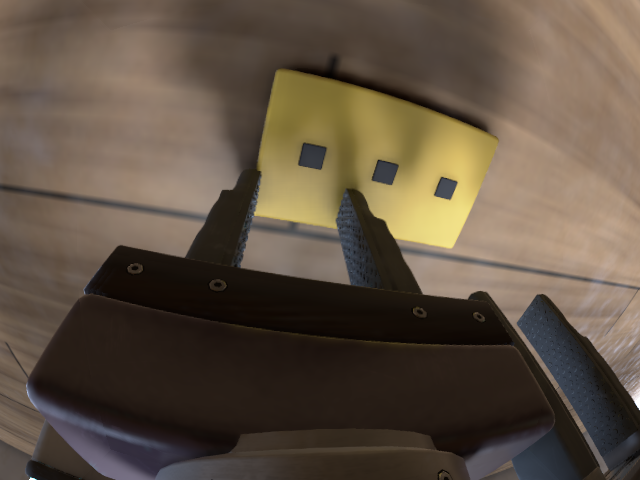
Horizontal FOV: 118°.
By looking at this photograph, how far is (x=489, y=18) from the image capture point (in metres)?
0.145

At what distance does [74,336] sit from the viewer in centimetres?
4.2

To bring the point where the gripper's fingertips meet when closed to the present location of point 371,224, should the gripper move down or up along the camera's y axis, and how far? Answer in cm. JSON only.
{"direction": "down", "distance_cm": 1.8}

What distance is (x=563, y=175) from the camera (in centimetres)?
21.2

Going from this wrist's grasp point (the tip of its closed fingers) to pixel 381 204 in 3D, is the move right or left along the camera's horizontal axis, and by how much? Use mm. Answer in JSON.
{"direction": "right", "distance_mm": 51}

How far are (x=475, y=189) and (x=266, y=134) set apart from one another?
0.143 m

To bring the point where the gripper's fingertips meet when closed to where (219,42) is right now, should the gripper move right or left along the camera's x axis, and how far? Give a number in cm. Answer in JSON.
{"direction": "left", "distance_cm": 4.5}

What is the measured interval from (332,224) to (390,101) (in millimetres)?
84

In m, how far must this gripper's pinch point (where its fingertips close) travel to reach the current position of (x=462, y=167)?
0.108

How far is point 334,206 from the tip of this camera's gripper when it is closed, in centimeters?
2.3

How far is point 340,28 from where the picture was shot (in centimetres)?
14.8

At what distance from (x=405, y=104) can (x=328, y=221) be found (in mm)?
86

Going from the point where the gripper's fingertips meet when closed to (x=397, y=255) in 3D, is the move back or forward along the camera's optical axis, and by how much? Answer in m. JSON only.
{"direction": "back", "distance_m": 0.060}

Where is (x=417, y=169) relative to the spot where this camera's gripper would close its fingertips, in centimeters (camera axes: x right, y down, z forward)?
(7.3, -1.8, -0.1)

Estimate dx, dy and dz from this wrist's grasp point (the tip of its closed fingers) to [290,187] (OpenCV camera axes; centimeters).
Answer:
(-0.6, -0.6, -0.3)

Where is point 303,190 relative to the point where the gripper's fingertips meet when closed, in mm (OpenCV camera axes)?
(2, -4, -1)

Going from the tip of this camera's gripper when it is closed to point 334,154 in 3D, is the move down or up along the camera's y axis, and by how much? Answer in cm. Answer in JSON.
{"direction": "up", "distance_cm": 2.4}

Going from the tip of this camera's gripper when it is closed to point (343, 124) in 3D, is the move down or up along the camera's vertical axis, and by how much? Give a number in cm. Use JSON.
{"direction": "up", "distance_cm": 3.9}

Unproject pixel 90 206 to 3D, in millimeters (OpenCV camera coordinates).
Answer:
(-169, -25, 184)

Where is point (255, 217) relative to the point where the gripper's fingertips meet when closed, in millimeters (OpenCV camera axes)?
(-31, 10, 21)
